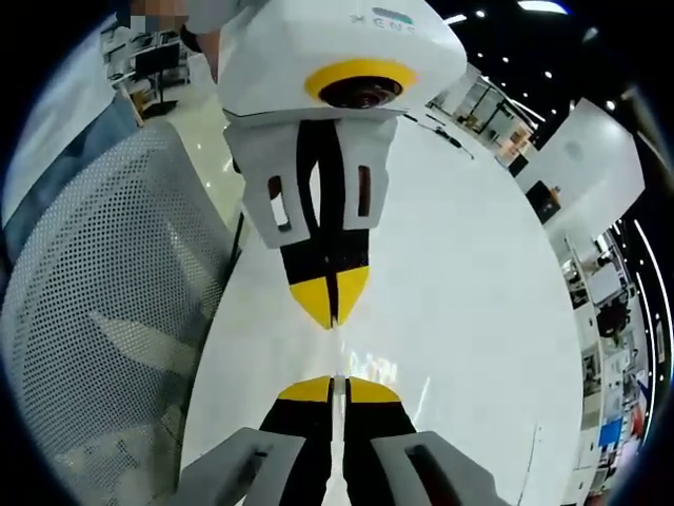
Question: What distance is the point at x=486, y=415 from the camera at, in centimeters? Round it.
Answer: Somewhere near 21 centimeters.

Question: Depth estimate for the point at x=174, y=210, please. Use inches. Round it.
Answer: Close to 6 inches.

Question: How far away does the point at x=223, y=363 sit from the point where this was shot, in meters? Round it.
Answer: The depth is 0.16 meters.

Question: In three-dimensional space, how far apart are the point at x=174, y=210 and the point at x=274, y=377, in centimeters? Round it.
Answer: It's about 17 centimeters.

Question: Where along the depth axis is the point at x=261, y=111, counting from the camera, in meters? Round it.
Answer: I'd estimate 0.06 meters.

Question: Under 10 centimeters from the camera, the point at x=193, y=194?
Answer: No.

